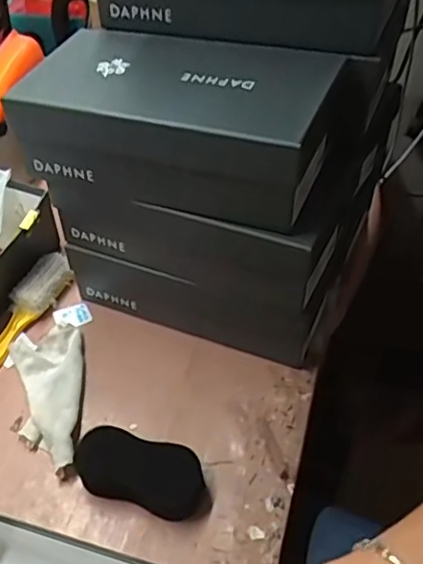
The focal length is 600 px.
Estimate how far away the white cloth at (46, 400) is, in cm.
68.7
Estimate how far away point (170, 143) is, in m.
0.564
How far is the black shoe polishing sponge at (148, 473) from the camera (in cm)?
60.3
